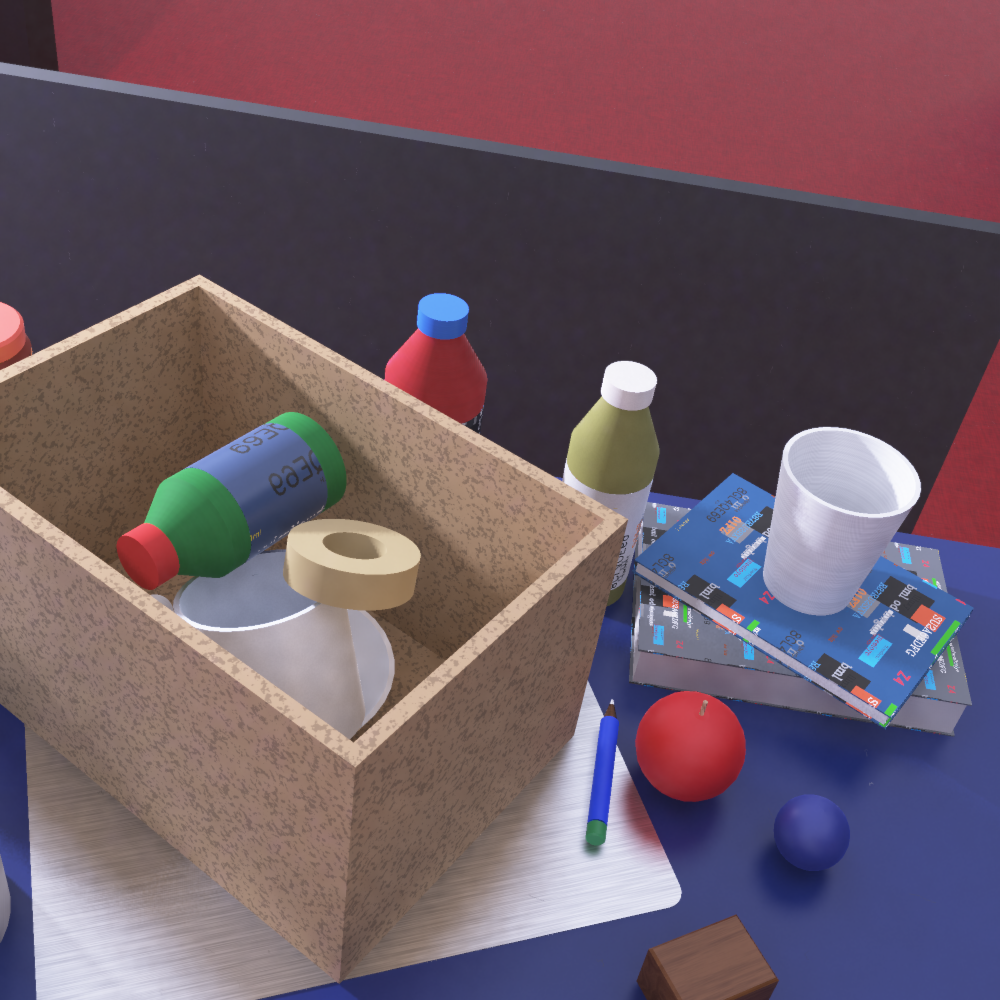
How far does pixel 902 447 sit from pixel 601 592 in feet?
2.098

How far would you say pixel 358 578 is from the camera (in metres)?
0.602

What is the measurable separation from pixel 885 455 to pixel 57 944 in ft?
1.721

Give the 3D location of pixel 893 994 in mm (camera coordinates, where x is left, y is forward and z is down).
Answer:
(-197, 642, 248)

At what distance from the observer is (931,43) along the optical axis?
3498mm

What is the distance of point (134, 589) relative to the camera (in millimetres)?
555

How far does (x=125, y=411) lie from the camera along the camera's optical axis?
737mm

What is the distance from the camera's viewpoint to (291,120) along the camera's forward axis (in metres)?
1.046

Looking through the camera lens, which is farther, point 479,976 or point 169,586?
point 169,586

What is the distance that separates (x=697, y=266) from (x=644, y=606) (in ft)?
1.361

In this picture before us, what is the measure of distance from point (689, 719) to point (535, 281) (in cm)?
53.6

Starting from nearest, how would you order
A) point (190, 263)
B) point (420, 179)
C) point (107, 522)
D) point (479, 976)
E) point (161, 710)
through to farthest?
1. point (161, 710)
2. point (479, 976)
3. point (107, 522)
4. point (420, 179)
5. point (190, 263)

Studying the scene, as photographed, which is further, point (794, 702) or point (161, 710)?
point (794, 702)

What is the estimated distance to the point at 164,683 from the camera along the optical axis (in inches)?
22.35

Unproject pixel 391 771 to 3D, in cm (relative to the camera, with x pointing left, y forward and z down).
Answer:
(4.5, 53.3, 11.3)

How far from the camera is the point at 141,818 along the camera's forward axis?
26.11 inches

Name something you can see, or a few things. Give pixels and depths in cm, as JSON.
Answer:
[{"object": "cup", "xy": [824, 535], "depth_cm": 72.9}, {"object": "ball", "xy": [811, 832], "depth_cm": 66.7}]

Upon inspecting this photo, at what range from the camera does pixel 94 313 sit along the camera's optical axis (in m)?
1.192
